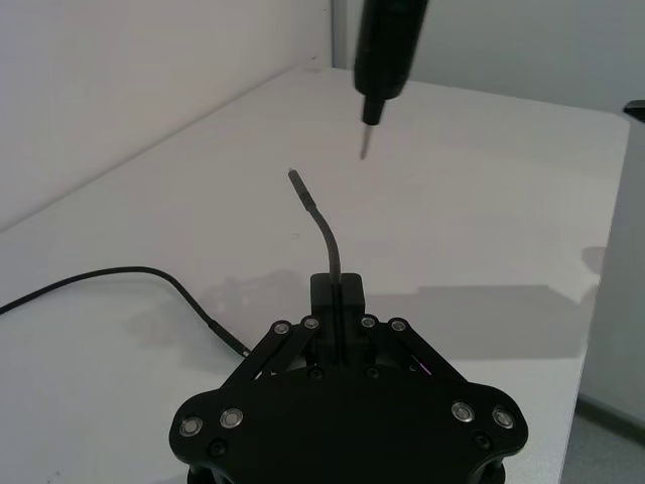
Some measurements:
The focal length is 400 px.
Input: Tell me the distance from the viewpoint to the surface at (308, 311). Measure in mm.
Output: 311 millimetres, roughly.
Input: Work out which of the surface at (344, 174) and the surface at (268, 278) is closer to the camera.
Output: The nearer one is the surface at (268, 278).
Input: How far does the surface at (367, 406) sit from the surface at (308, 311), in mm?
Output: It's about 210 millimetres.
Input: Depth reading at the surface at (367, 406), in mm?
Output: The surface at (367, 406) sits about 103 millimetres away.
Input: What's the camera's distance to the surface at (127, 128), in mm?
Output: Close to 493 millimetres.
Input: camera to the surface at (100, 156) distance pls
Measure in mm.
Output: Looks like 472 millimetres.
Input: please estimate depth for the surface at (418, 310)
Measure in mm.
Output: Roughly 309 millimetres.
